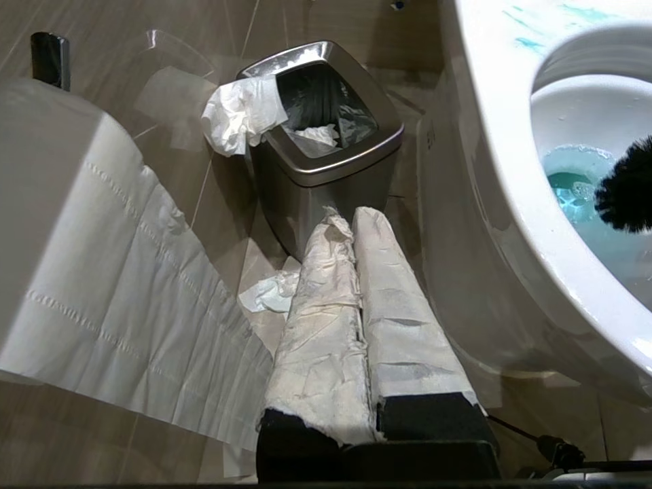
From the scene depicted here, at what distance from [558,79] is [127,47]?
1.543 ft

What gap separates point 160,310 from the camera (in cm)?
23.0

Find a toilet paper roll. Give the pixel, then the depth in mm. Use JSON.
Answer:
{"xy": [8, 224], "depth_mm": 145}

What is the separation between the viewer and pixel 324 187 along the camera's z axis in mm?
579

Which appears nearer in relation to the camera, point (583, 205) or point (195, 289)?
point (195, 289)

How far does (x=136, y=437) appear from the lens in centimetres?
41.2

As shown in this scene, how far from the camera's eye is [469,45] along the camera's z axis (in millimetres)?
483

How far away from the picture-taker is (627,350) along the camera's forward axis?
0.32 meters

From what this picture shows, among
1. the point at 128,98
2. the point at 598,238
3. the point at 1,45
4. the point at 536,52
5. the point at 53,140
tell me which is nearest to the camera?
the point at 53,140

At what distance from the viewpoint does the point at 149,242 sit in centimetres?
21.2

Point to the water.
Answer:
[572,186]

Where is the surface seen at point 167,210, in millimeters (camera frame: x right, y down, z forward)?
(-82, -17, 226)

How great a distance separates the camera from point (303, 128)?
727mm

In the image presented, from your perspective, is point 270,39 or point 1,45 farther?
point 270,39

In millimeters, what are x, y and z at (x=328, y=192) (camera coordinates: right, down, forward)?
(2, -69, 591)

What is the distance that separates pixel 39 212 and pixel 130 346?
0.269 ft

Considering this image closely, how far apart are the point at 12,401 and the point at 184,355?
10.7cm

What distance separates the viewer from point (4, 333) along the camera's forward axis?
0.14 m

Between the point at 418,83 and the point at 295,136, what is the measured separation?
62.0cm
